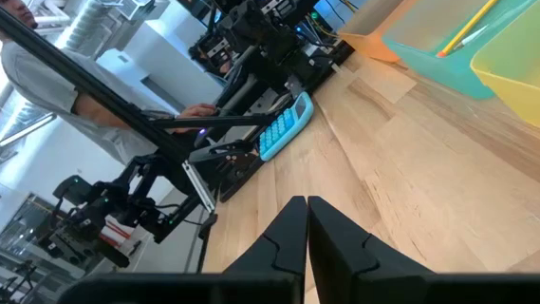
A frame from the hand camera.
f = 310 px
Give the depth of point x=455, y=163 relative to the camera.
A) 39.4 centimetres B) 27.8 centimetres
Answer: B)
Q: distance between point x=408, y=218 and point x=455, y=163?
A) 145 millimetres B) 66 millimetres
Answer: B)
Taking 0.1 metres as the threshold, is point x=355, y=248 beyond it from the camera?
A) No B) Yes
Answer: A)
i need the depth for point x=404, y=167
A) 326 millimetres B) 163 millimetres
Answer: A)
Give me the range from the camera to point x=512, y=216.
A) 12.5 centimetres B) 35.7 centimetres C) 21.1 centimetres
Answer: C)
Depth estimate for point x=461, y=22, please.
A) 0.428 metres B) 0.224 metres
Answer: A)
